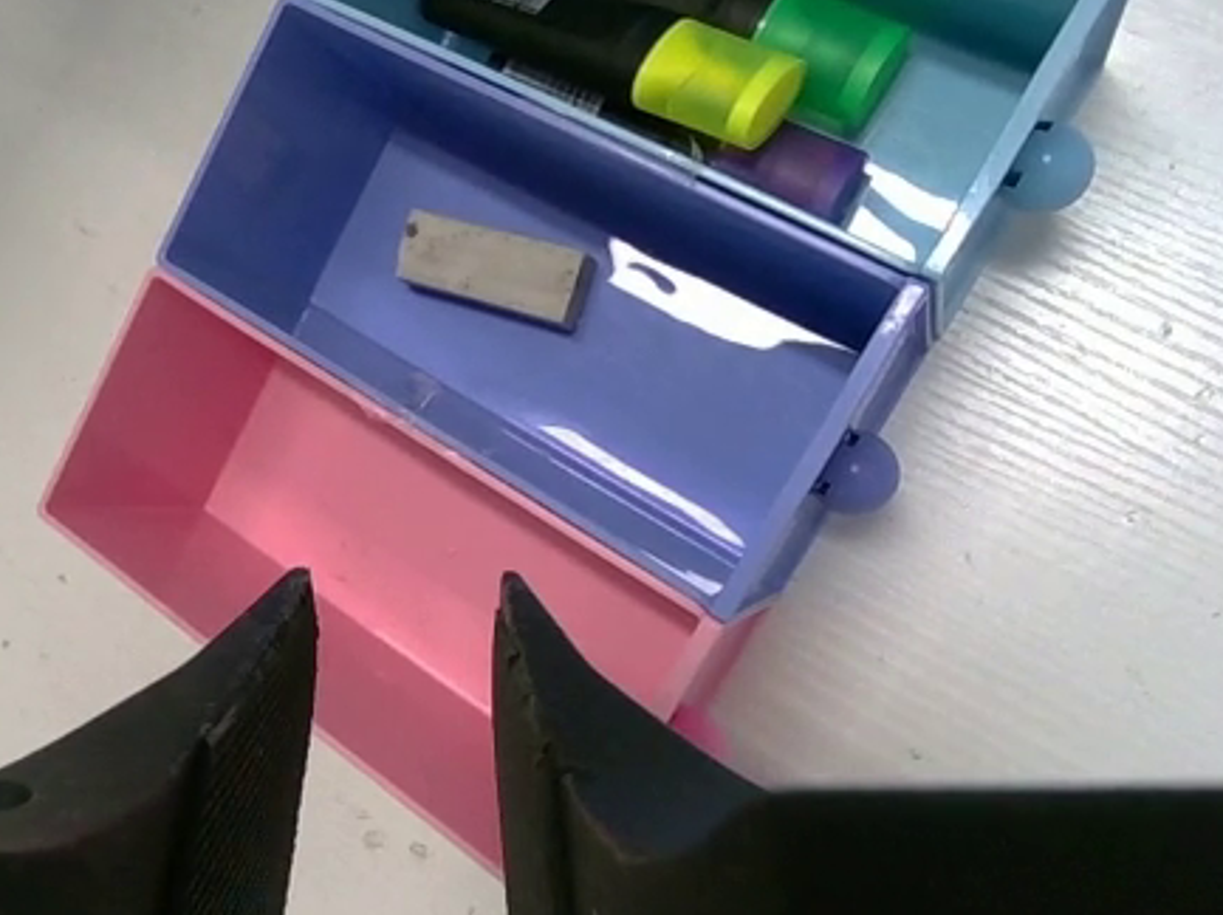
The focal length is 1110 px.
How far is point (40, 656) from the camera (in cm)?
38.5
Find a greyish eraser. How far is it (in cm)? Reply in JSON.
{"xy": [521, 275], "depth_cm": 30.0}
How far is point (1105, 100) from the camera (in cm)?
25.6
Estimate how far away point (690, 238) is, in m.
0.275
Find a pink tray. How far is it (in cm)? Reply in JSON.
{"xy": [218, 470], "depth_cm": 34.7}
